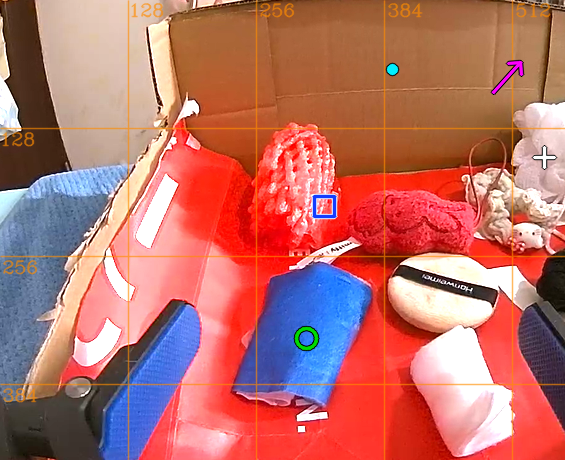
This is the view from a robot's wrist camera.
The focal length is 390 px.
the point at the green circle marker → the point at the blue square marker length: 90 mm.
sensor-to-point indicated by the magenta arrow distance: 229 mm.
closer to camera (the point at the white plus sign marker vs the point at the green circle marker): The point at the green circle marker.
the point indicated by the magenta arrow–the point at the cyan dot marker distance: 102 mm.
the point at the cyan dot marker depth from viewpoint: 241 mm.
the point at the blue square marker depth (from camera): 224 mm.
